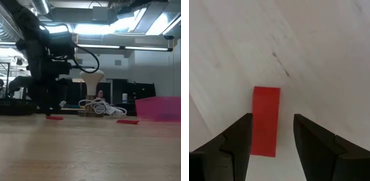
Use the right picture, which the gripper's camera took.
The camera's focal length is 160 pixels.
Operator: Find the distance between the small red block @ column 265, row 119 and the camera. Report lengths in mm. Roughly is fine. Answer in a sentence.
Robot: I'd say 115 millimetres.
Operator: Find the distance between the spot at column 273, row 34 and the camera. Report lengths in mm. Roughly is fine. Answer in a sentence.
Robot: I'd say 121 millimetres.
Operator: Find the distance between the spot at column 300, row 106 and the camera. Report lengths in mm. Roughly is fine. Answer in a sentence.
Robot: I'd say 121 millimetres.
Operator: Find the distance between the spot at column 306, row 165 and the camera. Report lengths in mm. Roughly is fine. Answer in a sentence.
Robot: I'd say 87 millimetres.
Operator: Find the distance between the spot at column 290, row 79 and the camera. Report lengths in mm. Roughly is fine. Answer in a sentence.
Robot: I'd say 121 millimetres.
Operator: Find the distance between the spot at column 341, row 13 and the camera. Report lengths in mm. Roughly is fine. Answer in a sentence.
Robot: I'd say 120 millimetres.
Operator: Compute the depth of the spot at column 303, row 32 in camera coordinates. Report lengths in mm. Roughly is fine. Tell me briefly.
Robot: Approximately 121 millimetres.
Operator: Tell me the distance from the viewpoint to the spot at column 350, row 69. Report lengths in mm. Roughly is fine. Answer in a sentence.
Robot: The spot at column 350, row 69 sits about 120 millimetres away.
